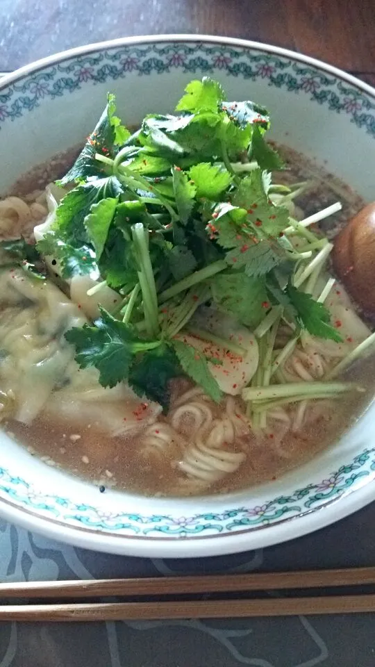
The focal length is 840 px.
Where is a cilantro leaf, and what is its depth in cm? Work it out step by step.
Location: (107, 347)
Endpoints: (65, 335), (156, 346)
Span in the image = sqrt((156 - 65)^2 + (346 - 335)^2) = 92 px
True span ≈ 4.4 cm
Distance from the camera = focal length * true span / span in the image = 840 * 4.4 / 92 = 40.2 cm
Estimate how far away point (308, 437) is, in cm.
43.4
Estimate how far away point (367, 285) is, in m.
0.453
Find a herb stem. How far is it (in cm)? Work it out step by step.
Location: (298, 390)
Endpoints: (242, 394), (360, 387)
Span in the image = sqrt((360 - 242)^2 + (394 - 387)^2) = 118 px
True span ≈ 6.1 cm
Distance from the camera = focal length * true span / span in the image = 840 * 6.1 / 118 = 43.4 cm
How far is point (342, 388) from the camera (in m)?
0.444
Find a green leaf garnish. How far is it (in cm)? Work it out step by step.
Location: (197, 369)
Endpoints: (176, 340), (219, 400)
Span in the image = sqrt((219 - 176)^2 + (400 - 340)^2) = 74 px
True span ≈ 3.5 cm
Distance from the camera = focal length * true span / span in the image = 840 * 3.5 / 74 = 39.7 cm
